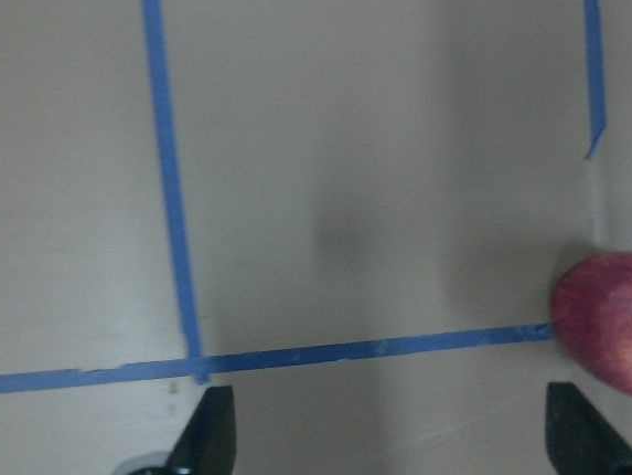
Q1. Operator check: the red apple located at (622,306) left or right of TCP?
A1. For the red apple located at (622,306), it's right.

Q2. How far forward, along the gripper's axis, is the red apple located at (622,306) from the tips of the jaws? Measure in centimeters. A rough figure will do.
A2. Approximately 9 centimeters.

